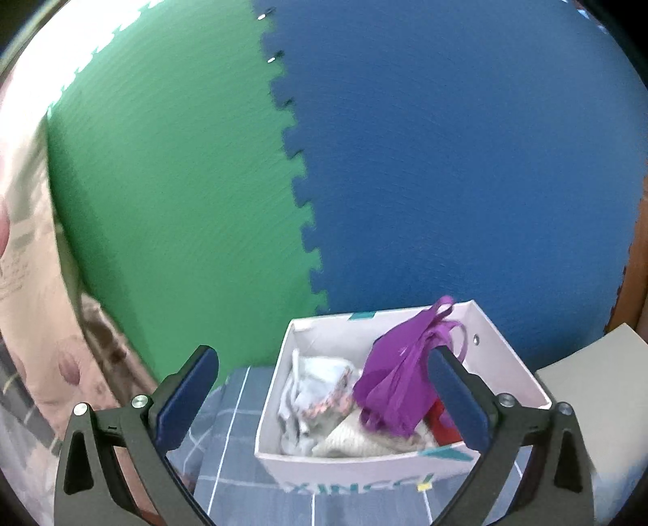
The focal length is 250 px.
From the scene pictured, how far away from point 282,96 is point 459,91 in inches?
10.00

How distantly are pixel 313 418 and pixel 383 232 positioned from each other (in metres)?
0.27

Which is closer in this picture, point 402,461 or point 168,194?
point 402,461

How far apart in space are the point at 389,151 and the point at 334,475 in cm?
38.7

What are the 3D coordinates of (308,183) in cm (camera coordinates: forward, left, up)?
(34.1, 2.1, 13.0)

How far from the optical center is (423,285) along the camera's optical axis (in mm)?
391

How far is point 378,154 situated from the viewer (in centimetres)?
31.2

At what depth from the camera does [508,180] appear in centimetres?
30.0

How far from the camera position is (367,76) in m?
0.25

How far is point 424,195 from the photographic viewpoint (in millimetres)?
332

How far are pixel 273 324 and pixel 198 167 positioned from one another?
0.30 meters

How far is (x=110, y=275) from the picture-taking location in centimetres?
44.0

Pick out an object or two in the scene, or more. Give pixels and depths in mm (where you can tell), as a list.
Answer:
- white cardboard box [365,465]: 157 mm
- grey block [599,388]
- blue checked cloth [234,408]: 341 mm

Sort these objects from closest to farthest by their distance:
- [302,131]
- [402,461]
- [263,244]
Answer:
[402,461] < [302,131] < [263,244]

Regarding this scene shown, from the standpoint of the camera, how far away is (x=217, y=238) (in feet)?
1.27

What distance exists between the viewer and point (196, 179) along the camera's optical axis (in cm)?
34.6

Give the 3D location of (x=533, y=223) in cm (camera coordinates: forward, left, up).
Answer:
(32.4, -38.3, 9.2)

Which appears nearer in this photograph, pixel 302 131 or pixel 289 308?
pixel 302 131
